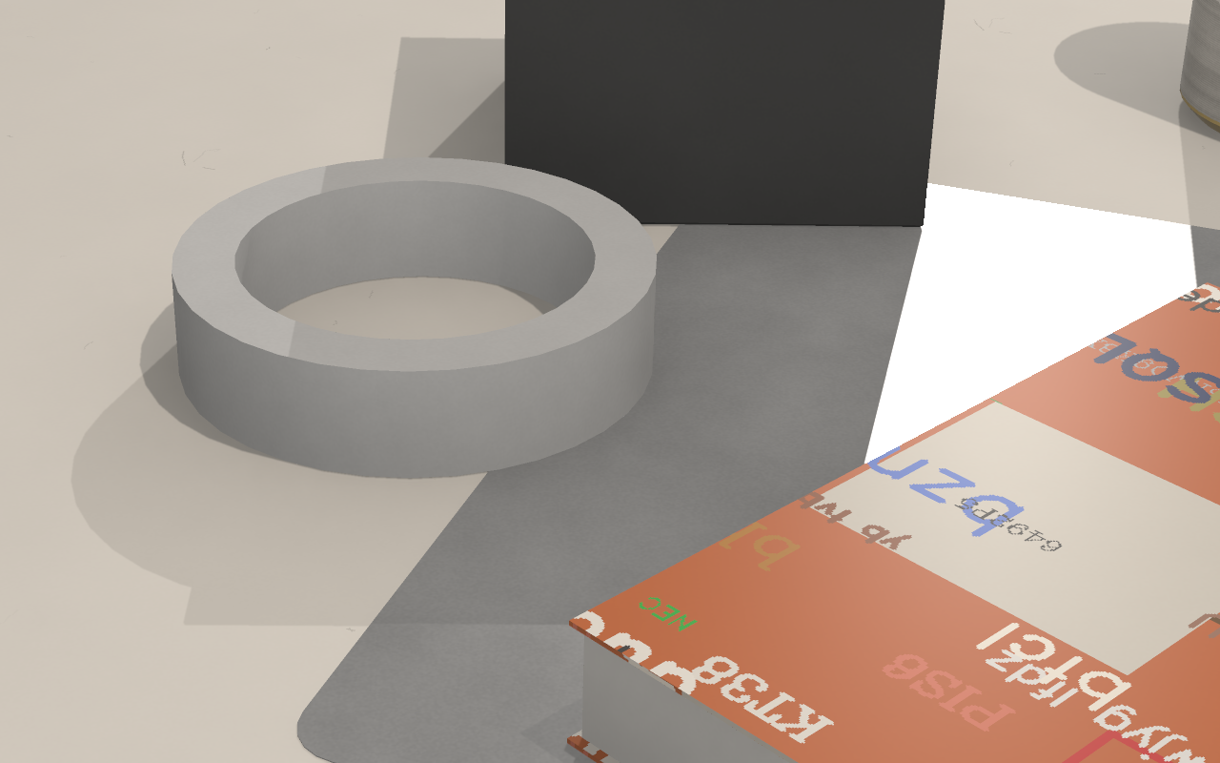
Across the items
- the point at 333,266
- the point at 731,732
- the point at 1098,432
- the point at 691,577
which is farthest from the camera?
the point at 333,266

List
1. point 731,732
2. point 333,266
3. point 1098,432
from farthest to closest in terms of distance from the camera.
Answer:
point 333,266 > point 1098,432 > point 731,732

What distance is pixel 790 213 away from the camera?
0.57 meters

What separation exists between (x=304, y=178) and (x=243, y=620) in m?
0.14

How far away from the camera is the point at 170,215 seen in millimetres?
575

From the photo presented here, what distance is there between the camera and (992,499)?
422 mm

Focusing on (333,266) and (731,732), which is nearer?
(731,732)

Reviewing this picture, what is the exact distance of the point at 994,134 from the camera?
629 mm

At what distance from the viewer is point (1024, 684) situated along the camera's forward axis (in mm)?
374

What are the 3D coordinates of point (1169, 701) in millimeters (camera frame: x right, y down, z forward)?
(87, 50, 371)

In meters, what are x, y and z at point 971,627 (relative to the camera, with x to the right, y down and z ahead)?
(0.059, 0.040, 0.387)

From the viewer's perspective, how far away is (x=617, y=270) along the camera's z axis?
499 millimetres

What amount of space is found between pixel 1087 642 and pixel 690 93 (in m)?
0.21

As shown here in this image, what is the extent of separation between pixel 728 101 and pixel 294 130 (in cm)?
12.6

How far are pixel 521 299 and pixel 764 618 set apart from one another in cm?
16.9

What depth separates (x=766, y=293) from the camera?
0.55 m

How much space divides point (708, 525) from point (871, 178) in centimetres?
14.2

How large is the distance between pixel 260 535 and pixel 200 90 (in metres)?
0.23

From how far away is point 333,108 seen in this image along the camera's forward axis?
0.64m

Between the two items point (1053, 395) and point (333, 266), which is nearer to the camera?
point (1053, 395)

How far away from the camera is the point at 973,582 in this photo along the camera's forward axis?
15.68 inches

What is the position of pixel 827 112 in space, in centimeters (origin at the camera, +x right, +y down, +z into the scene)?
(5.1, -6.4, 56.2)

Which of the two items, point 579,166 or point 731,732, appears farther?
point 579,166
